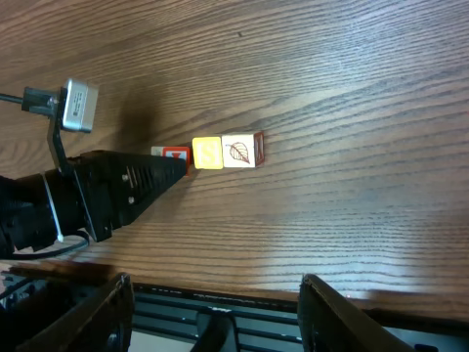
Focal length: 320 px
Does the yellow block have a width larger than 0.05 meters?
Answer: No.
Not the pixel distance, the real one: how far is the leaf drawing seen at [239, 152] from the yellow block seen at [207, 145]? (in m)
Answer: 0.032 meters.
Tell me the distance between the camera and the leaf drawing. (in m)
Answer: 0.284 meters.
